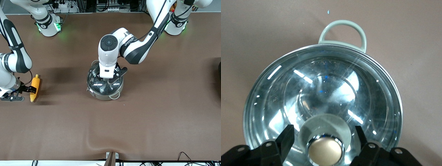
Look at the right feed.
The distance from the camera to the point at (x=310, y=33) is 30.3 cm.
The distance from the camera to the brass-coloured knob at (x=325, y=150) is 15.9 cm.
The distance from the camera to the point at (x=246, y=65) is 31.0 cm.
